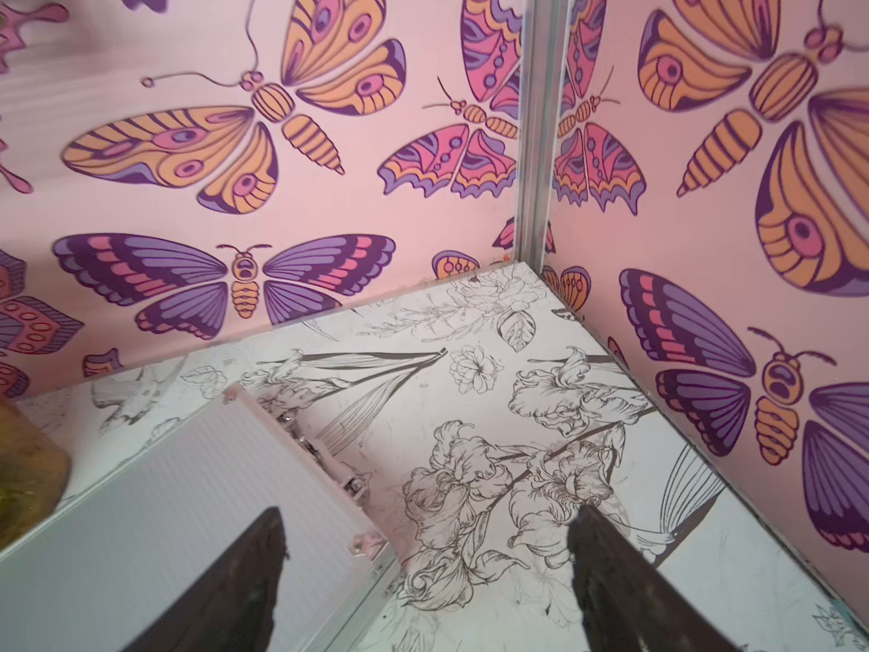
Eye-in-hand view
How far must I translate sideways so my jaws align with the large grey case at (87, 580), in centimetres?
The lateral move that lines the hand up with the large grey case at (87, 580) is 21.1 centimetres to the left.
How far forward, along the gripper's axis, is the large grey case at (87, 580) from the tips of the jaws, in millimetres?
Along the tool axis, the large grey case at (87, 580) sits beyond the tool tip by 71 millimetres.
